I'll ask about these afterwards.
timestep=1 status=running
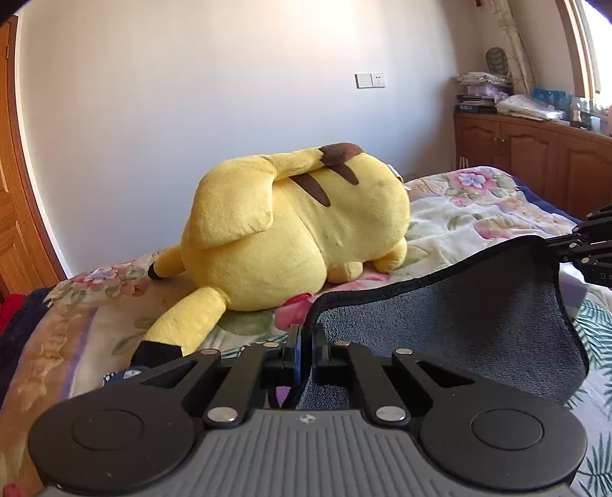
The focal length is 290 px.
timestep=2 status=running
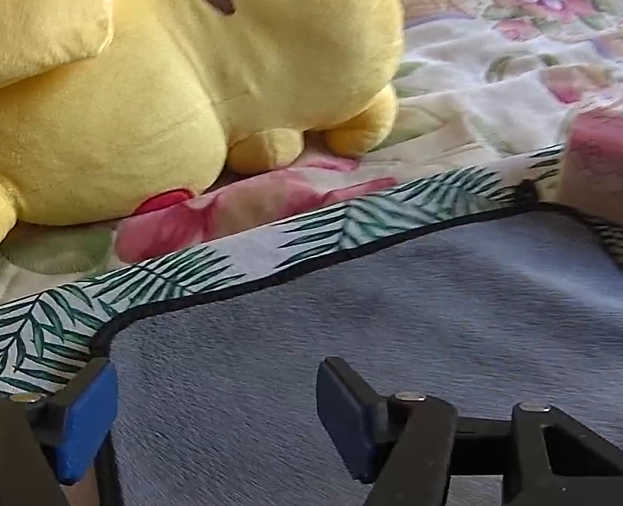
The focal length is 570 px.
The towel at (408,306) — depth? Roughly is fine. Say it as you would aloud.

Twenty-eight centimetres

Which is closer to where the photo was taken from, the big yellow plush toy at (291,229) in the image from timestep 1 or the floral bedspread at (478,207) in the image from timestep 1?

The big yellow plush toy

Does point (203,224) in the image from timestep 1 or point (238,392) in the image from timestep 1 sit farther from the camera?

Point (203,224) in the image from timestep 1

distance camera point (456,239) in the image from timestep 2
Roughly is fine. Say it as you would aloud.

Thirty-two centimetres

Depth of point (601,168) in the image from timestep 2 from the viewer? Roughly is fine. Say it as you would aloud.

Thirty-three centimetres

